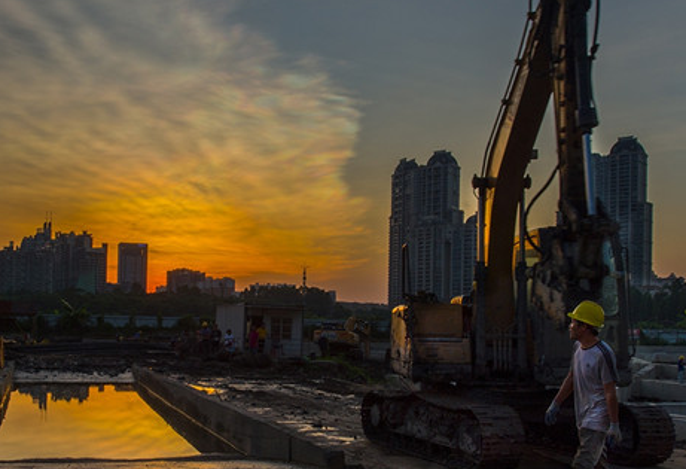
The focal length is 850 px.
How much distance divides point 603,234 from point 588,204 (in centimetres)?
42

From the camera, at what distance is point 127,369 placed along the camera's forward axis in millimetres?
36731

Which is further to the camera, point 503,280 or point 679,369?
point 679,369

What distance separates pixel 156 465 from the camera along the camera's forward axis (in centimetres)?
1100

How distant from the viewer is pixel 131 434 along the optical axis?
2025cm

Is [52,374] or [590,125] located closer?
[590,125]

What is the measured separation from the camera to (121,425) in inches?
862

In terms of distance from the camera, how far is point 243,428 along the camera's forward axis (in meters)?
15.3

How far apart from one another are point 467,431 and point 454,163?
8.96 meters

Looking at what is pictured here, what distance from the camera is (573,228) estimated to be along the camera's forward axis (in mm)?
10606

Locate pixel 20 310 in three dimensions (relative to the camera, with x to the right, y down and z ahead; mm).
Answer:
(-19664, 4621, 52265)

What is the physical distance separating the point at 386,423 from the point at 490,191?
13.2ft

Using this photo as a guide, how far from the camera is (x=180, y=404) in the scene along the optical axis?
2308 cm

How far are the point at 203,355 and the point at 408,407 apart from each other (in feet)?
89.0

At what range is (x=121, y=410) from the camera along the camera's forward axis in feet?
82.7

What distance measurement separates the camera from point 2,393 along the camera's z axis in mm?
23716

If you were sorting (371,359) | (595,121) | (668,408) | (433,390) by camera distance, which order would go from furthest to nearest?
(371,359) → (668,408) → (433,390) → (595,121)

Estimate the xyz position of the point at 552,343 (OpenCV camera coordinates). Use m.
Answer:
(2.81, 1.45, 11.30)

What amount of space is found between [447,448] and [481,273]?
252cm

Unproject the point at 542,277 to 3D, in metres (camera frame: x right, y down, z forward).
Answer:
(2.68, 0.58, 11.34)

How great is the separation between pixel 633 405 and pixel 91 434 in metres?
13.3

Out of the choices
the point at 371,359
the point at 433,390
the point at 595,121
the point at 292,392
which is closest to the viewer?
the point at 595,121

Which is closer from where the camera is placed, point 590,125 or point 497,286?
point 590,125
